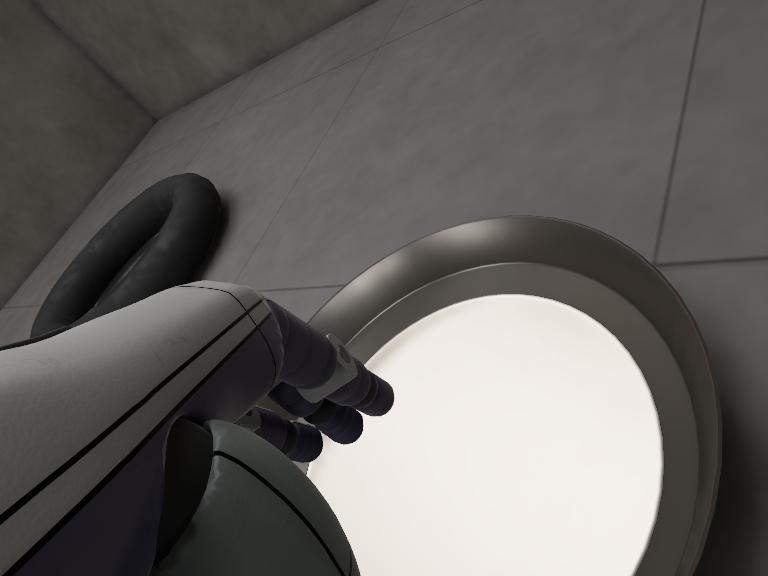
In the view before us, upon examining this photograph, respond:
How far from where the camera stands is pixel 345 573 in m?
0.085

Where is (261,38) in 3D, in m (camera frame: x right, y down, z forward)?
(-0.401, -0.818, 1.803)

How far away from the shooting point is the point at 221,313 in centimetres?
10.7

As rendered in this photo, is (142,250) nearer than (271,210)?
No

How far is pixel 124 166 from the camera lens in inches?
88.68

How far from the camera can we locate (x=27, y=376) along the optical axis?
0.211ft

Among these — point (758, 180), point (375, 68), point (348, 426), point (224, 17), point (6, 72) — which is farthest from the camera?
point (6, 72)

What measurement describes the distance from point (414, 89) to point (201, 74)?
135.3 cm

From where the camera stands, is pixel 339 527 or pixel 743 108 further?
pixel 743 108

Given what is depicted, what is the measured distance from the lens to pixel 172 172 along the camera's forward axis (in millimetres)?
1720

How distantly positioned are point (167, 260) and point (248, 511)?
3.384 feet

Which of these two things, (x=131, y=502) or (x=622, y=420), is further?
(x=622, y=420)

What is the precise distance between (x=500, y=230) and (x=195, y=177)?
0.877 m

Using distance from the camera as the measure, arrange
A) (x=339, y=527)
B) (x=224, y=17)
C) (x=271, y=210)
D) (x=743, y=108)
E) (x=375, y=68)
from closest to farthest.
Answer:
(x=339, y=527), (x=743, y=108), (x=271, y=210), (x=375, y=68), (x=224, y=17)

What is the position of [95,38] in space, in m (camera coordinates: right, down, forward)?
(-1.116, -0.965, 2.128)

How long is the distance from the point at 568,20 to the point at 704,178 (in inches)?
17.64

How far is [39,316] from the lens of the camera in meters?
1.228

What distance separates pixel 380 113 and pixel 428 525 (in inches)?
31.21

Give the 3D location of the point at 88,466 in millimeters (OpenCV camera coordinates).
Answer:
(-33, 20, 61)

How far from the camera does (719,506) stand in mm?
352

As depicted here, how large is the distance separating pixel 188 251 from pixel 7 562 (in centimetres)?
106.4

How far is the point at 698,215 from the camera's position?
0.493 m

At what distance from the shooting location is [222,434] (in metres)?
0.082
